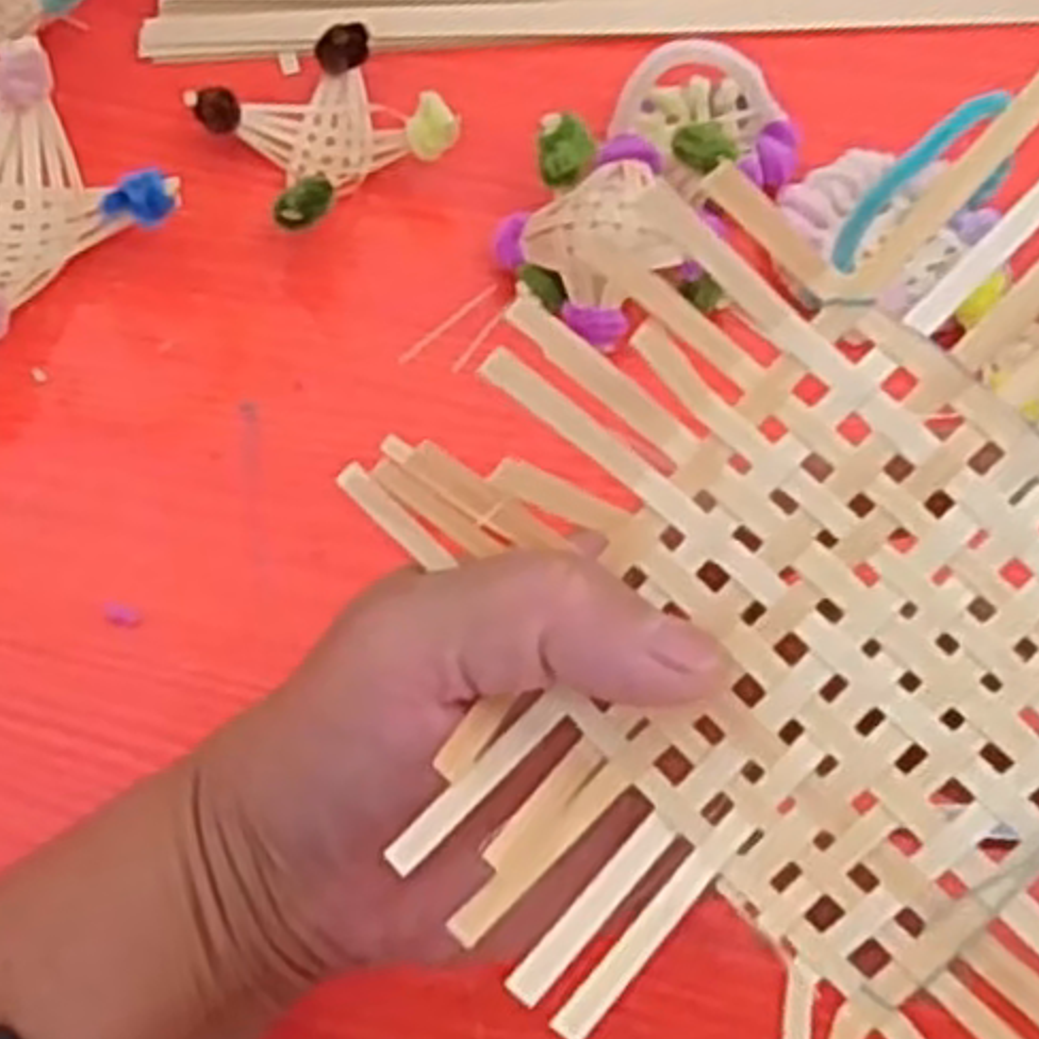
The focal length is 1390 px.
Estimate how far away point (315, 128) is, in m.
0.443
